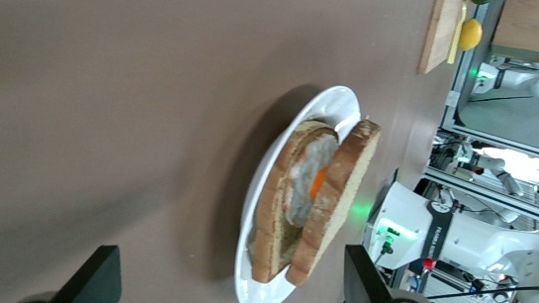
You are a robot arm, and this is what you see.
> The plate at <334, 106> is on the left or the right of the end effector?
right
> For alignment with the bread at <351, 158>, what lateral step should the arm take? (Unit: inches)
right 3.3 in
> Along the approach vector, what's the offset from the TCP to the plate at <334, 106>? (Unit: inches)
8.3 in
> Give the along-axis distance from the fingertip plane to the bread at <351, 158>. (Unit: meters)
0.135 m
